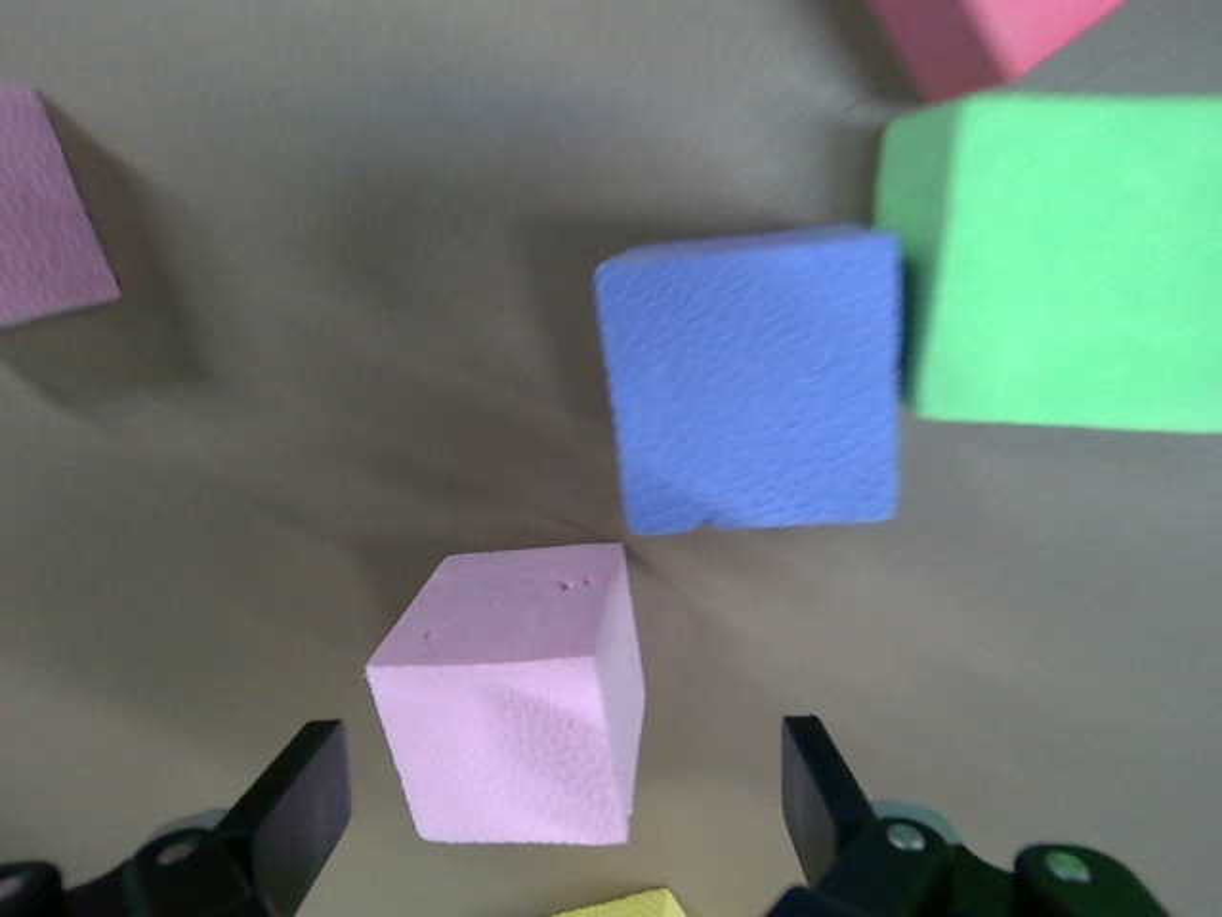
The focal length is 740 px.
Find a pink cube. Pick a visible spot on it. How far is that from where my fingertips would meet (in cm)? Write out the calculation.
Where the fingertips would meet: pixel (567, 730), depth ≈ 16.4 cm
Pink cube: pixel (512, 717), depth ≈ 18.2 cm
Ahead = object depth - fingertip depth = 18.2 - 16.4 = 1.8 cm
Right of the fingertips ≈ -1.5 cm
Down from the fingertips ≈ 0.3 cm
Distance = sqrt(ahead^2 + right^2 + down^2) = sqrt(1.8^2 + (-1.5)^2 + 0.3^2) = 2.4 cm
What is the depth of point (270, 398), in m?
0.231
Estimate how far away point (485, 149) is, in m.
0.197
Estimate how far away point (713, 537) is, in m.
0.228
